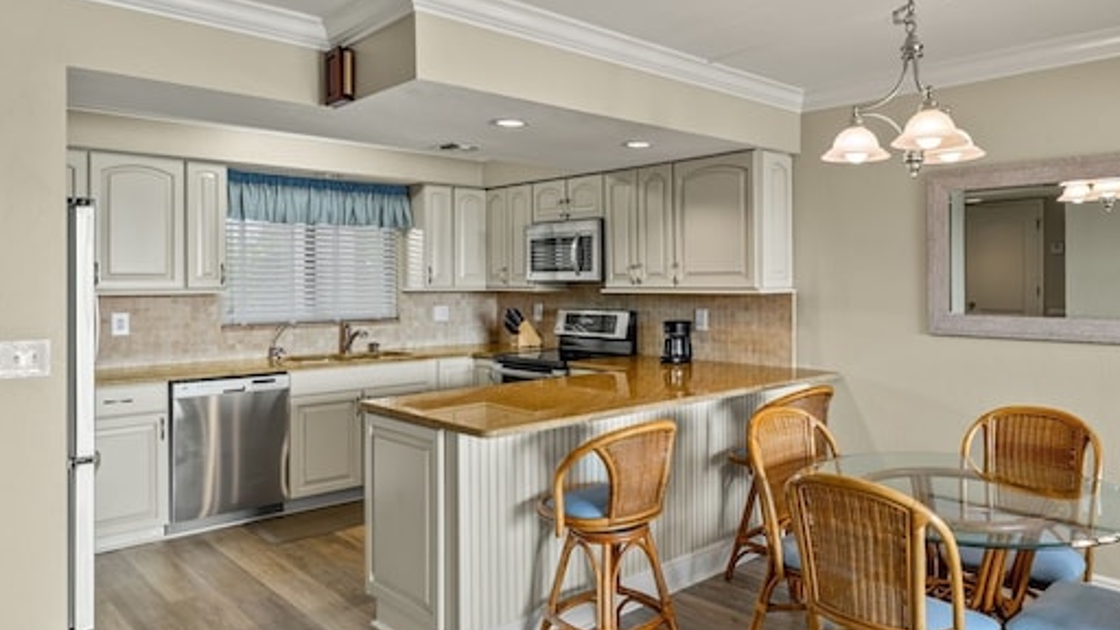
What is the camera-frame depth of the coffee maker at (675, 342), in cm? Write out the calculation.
Edges: (676, 319), (676, 364)
True span parallel to the image plane ~ 27.4 cm
Apparent span = 364 - 319 = 45 px
Focal length ~ 780 px
Distance from the camera = focal length * true span / apparent span = 780 * 27.4 / 45 = 474.9 cm
